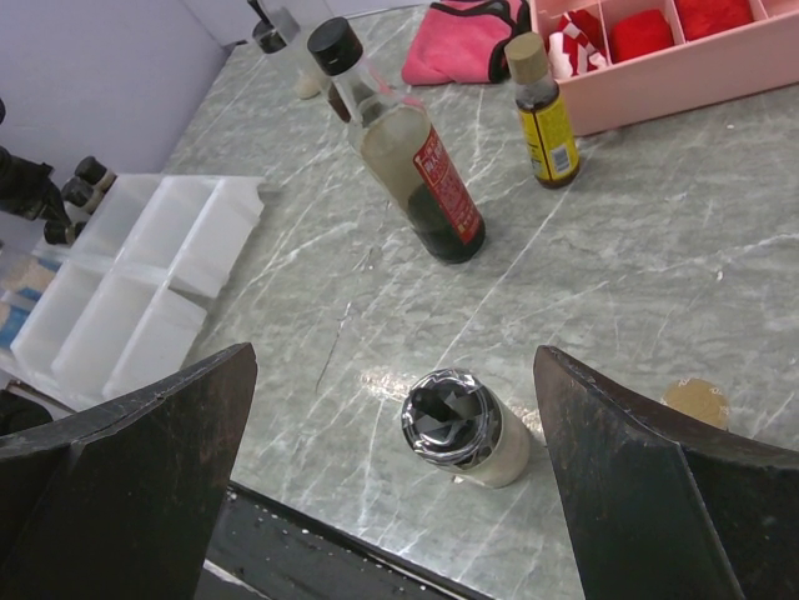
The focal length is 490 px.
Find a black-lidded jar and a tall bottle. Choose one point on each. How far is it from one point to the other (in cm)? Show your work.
Black-lidded jar: pixel (458, 428), depth ~ 30.3 cm
Tall bottle: pixel (395, 138), depth ~ 36.1 cm
Offset in the image plane ~ 20.2 cm
Depth offset = 36.1 - 30.3 = 5.8 cm
Distance = sqrt(offset in the image plane**2 + depth offset**2) = sqrt(20.2**2 + 5.8**2) = 21.0 cm
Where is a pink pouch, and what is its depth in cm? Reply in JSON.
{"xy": [462, 38], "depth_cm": 62.6}
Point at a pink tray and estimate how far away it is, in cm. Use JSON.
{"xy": [750, 59], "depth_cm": 40.4}
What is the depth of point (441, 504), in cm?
40.0
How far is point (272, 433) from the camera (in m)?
0.50
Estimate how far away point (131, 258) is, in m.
0.62
